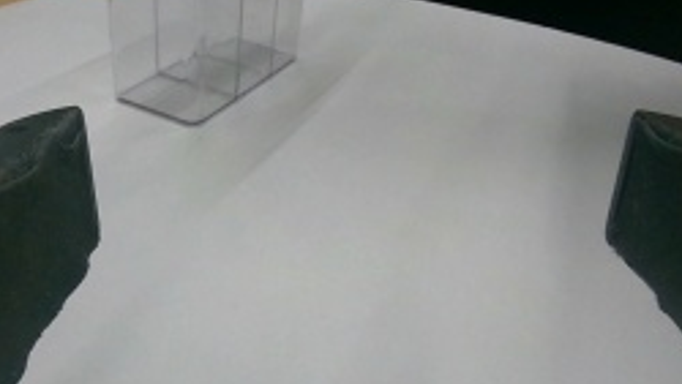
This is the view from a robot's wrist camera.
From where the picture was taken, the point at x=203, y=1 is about 0.288 meters away.
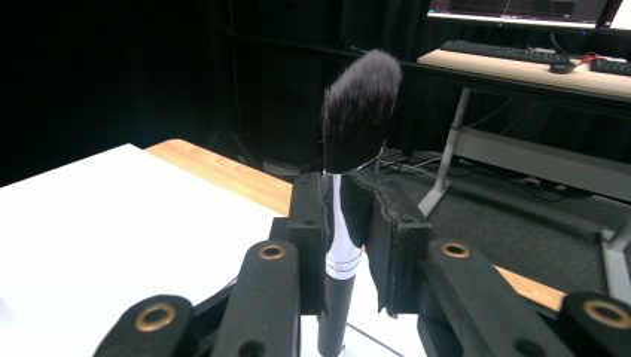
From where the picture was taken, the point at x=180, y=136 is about 1.473 meters away.
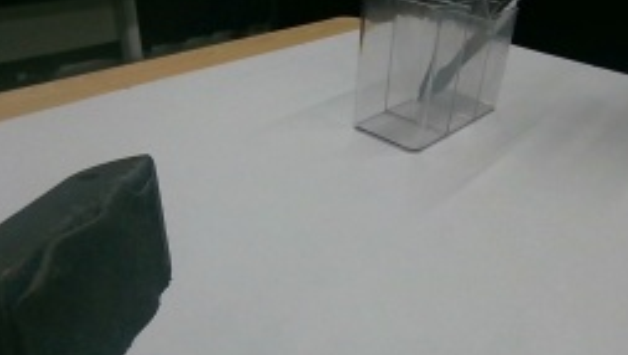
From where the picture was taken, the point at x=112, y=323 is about 0.074 meters away.
